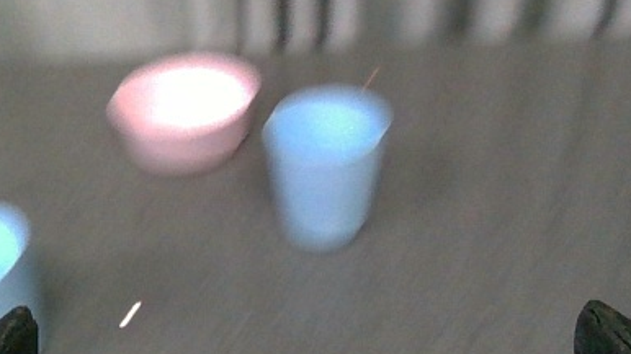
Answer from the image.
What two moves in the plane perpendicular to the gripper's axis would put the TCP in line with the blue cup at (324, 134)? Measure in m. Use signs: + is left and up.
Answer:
[-0.043, -0.136]
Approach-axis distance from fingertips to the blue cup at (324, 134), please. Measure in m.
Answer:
0.339
